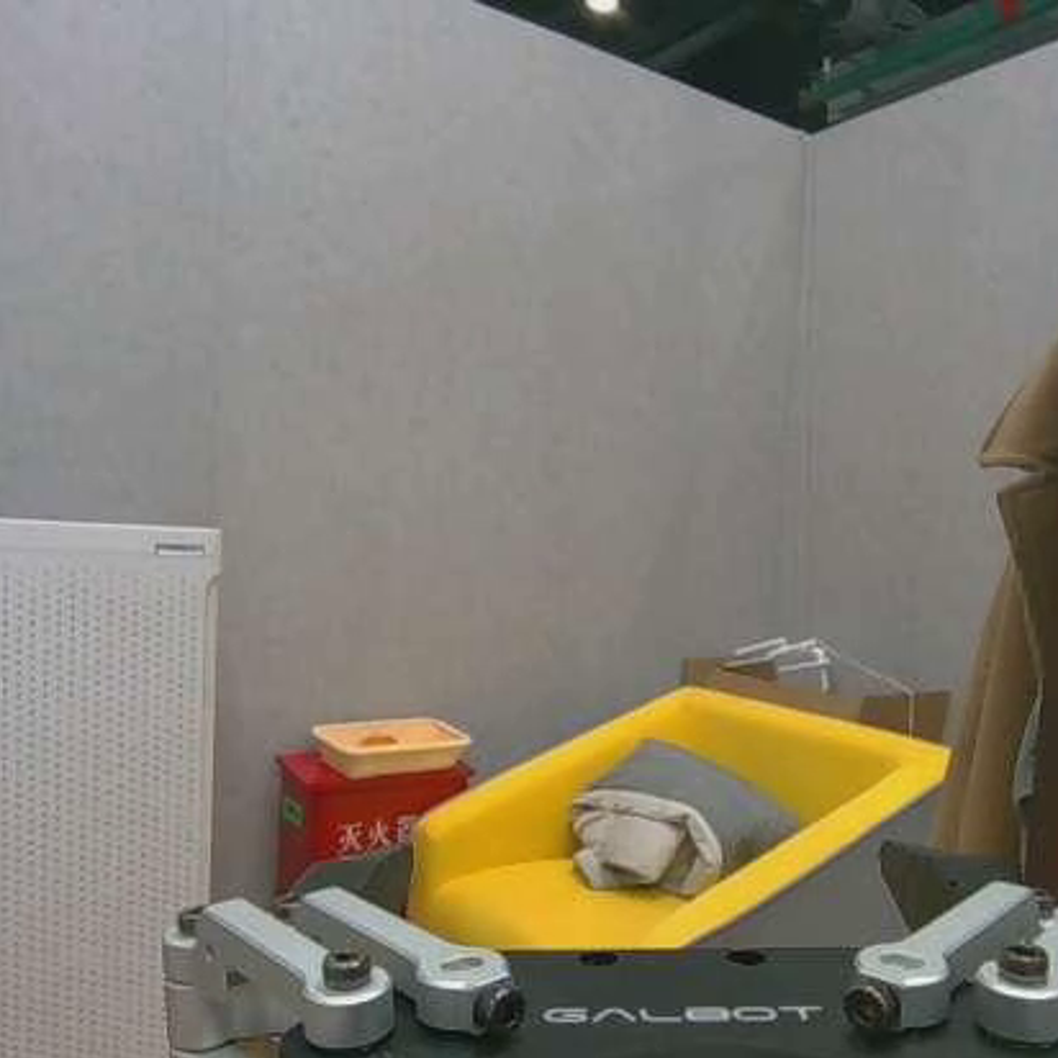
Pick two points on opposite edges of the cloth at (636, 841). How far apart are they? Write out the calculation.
Actual size: about 35.8 cm
Opposite edges: (583, 878), (734, 776)
Size in pixels = sqrt((734 - 583)^2 + (878 - 776)^2) = 182 px
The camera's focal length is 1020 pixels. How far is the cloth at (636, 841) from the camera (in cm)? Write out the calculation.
Distance from the camera = focal length * actual size / size in pixels = 1020 * 35.8 / 182 = 200.6 cm
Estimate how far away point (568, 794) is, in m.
2.138
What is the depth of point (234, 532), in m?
1.984
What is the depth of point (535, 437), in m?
2.362
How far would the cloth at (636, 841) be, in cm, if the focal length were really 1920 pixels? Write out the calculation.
Distance from the camera = focal length * actual size / size in pixels = 1920 * 35.8 / 182 = 377.7 cm
